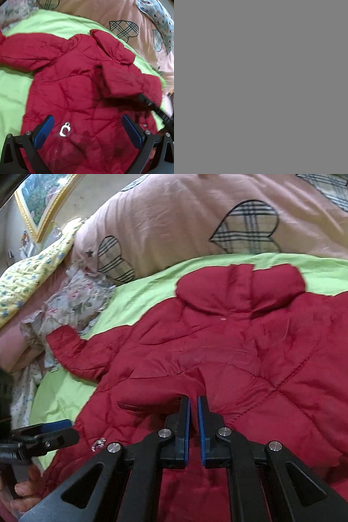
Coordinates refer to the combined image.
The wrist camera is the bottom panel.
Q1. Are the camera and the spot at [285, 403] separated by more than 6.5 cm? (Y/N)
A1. Y

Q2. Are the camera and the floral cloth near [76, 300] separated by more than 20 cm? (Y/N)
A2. Y

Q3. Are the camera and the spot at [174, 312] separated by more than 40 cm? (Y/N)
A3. N

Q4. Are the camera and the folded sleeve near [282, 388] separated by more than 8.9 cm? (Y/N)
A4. Y

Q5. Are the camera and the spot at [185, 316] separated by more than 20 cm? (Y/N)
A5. Y

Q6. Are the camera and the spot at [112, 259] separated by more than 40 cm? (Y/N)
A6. Y

